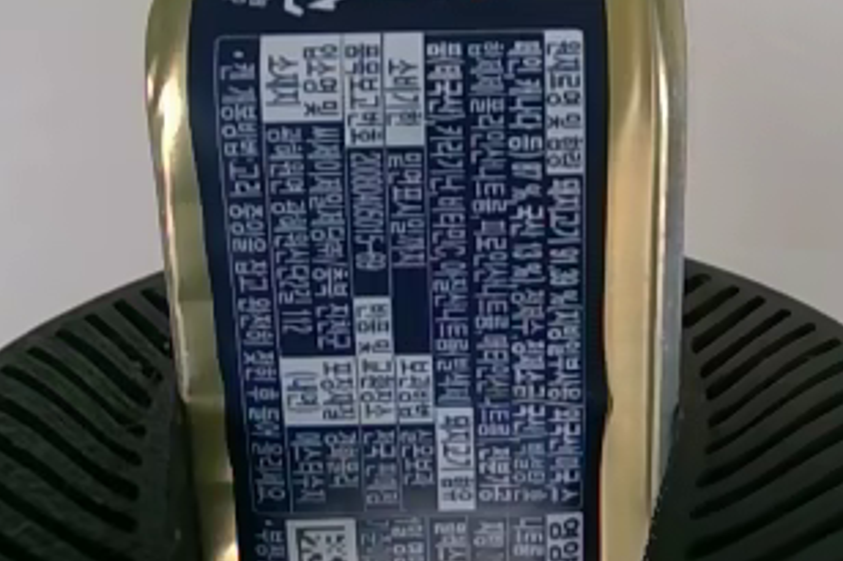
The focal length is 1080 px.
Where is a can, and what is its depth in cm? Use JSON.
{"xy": [420, 149], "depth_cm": 9.0}
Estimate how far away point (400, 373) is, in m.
0.095
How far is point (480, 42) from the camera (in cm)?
8.8
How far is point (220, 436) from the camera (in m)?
0.097
